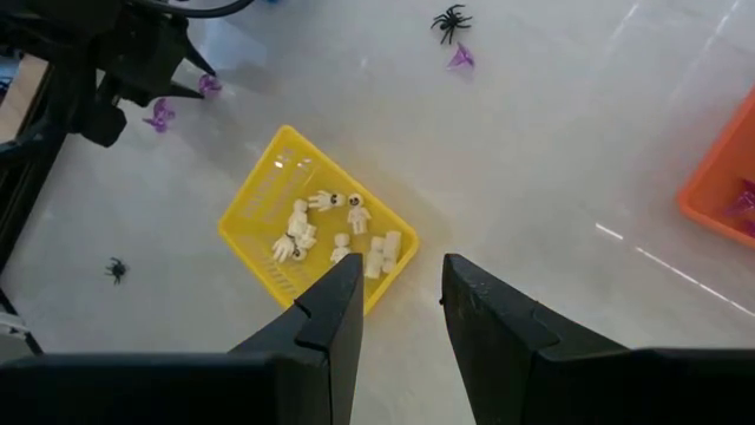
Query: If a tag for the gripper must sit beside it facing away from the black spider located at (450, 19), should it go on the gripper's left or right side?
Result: left
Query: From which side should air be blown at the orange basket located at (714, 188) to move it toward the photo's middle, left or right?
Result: right
